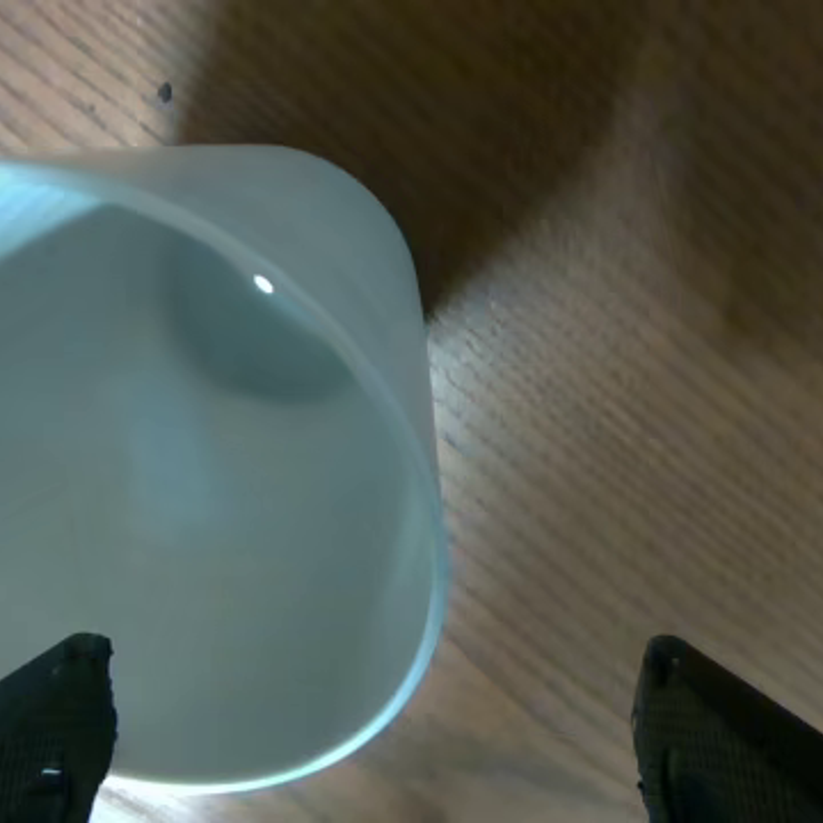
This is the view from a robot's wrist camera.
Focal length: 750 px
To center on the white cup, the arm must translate left.
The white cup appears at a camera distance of 13 centimetres.
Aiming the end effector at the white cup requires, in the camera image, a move up.
